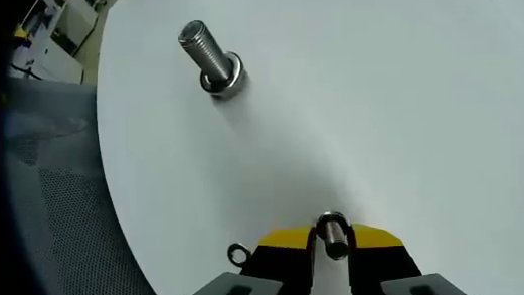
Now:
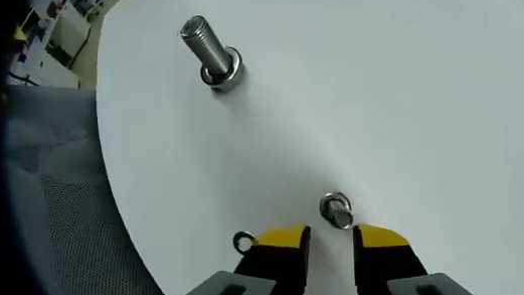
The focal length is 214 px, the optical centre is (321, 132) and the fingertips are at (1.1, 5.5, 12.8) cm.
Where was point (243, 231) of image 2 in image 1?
[237, 243]
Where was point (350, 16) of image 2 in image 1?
[358, 22]
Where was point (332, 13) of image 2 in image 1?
[339, 18]
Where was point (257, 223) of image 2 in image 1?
[254, 233]
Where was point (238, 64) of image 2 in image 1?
[239, 71]
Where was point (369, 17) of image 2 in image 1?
[377, 24]
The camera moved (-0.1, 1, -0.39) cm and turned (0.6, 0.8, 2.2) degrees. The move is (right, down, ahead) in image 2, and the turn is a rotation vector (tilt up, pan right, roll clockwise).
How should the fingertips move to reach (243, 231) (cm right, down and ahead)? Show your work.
In image 1: (237, 243)
Lens distortion: too large to triangulate
Depth by eye ≈ 13.5 cm
Right of the camera ≈ -5.7 cm
Down from the camera ≈ 7.2 cm
Offset = (right, down, depth) − fingertips = (-5.7, 7.2, 13.5) − (1.1, 5.5, 12.8) = (-6.8, 1.7, 0.7) cm
Between the fingers? no
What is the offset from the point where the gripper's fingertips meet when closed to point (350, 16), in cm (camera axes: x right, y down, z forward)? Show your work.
In image 1: (358, 22)
Lens distortion: too large to triangulate
Depth by eye ≈ 18.3 cm
Right of the camera ≈ 2.8 cm
Down from the camera ≈ -11.1 cm
Offset = (right, down, depth) − fingertips = (2.8, -11.1, 18.3) − (1.1, 5.5, 12.8) = (1.7, -16.6, 5.5) cm
Between the fingers? no
